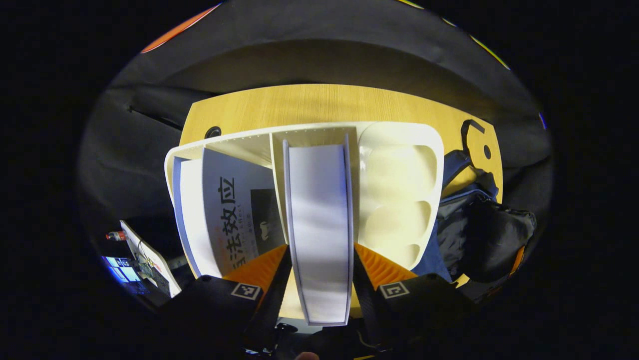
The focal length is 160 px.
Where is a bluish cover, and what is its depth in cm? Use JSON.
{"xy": [319, 225], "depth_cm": 9.5}
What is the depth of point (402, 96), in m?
0.313
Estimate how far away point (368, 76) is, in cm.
27.3
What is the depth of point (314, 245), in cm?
9.4
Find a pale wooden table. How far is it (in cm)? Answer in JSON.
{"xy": [319, 102], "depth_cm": 30.8}
